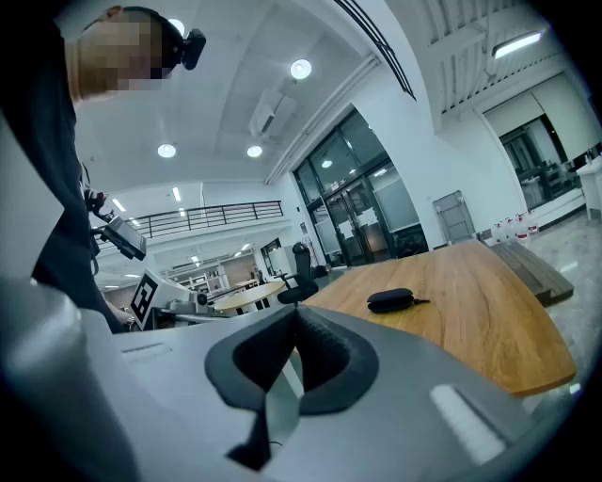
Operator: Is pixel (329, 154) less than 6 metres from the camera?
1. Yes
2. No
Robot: 1.
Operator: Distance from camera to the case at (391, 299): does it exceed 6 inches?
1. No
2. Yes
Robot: 2.
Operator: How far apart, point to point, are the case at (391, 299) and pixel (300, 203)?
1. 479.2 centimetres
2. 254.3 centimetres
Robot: 1.
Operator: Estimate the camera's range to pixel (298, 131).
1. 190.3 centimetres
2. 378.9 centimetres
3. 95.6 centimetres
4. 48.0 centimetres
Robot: 2.
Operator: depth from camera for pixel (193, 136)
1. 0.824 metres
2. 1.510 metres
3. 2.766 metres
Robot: 3.
